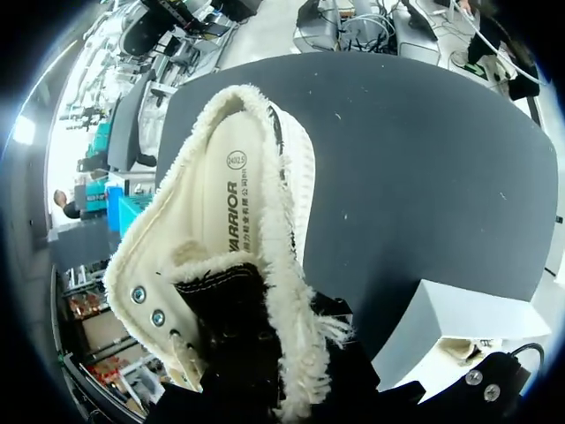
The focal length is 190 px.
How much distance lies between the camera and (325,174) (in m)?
0.29

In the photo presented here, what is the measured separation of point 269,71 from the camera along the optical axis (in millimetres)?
305

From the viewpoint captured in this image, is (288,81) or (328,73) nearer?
(328,73)

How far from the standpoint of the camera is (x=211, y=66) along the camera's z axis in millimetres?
1227

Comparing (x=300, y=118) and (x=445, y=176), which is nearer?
(x=445, y=176)

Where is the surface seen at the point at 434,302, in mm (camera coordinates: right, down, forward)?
(190, 110, 165)

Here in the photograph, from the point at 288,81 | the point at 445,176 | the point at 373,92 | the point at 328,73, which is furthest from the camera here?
the point at 288,81

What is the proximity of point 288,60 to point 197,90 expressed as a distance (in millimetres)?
303

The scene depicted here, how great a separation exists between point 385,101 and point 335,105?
0.08m

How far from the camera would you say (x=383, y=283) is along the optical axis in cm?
26.5

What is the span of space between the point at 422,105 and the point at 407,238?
215mm

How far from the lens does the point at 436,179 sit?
0.686ft

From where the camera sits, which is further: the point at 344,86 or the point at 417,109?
the point at 344,86

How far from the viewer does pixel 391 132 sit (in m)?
0.23

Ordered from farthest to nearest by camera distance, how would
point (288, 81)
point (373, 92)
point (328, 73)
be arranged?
point (288, 81) → point (328, 73) → point (373, 92)

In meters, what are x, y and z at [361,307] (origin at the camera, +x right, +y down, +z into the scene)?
(0.132, 0.161, 0.285)

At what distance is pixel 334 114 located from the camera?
26.7cm

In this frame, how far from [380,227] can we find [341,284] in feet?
0.39

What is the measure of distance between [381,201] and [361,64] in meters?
0.25

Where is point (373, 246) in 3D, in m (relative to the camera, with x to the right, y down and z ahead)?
(0.135, 0.047, 0.268)

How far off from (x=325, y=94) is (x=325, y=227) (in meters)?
0.23

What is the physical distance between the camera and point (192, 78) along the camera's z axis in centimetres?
135.6

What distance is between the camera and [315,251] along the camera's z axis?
313 millimetres
